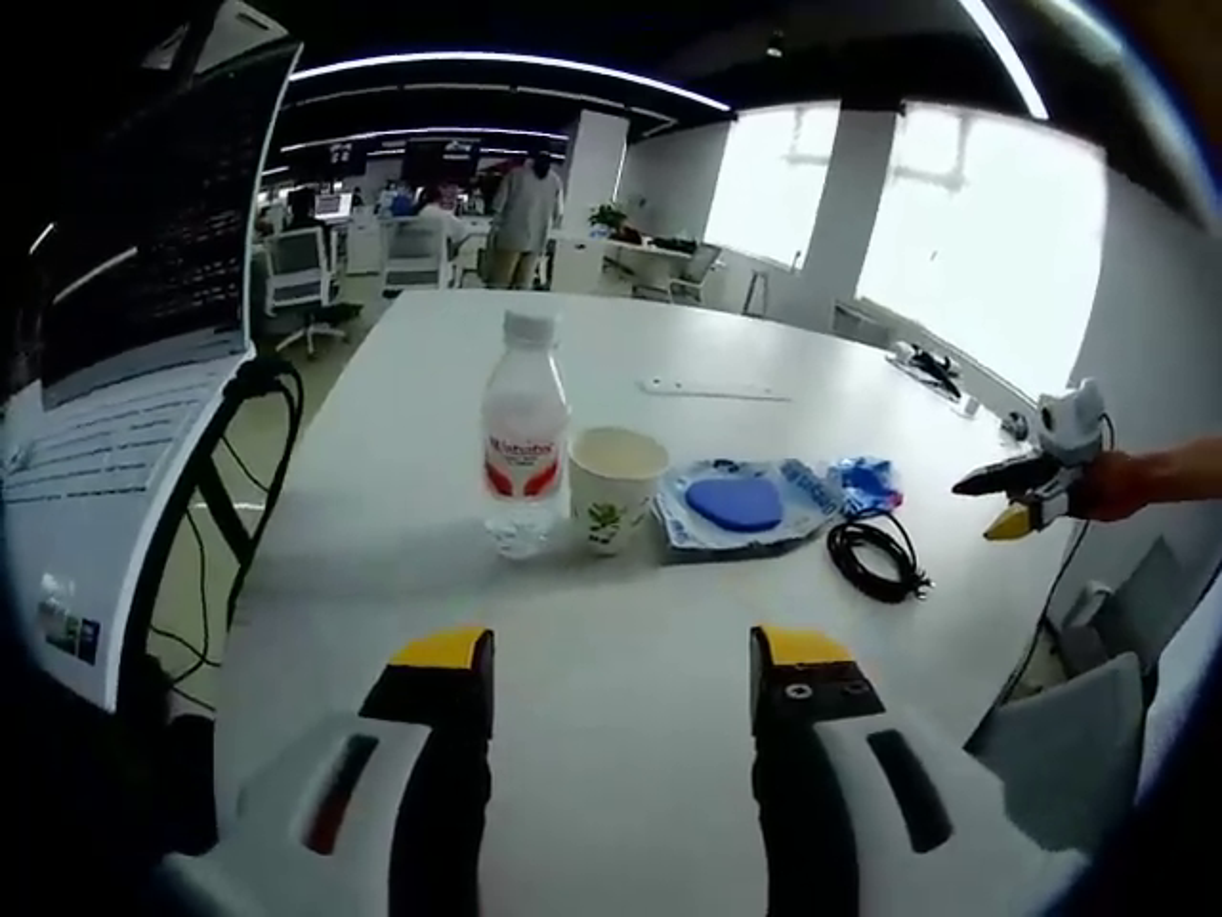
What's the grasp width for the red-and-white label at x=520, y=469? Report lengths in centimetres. 4.7
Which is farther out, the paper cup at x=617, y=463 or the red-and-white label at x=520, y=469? paper cup
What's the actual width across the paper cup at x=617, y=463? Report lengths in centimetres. 5.7
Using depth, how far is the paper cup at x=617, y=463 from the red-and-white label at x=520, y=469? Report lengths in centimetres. 9.4
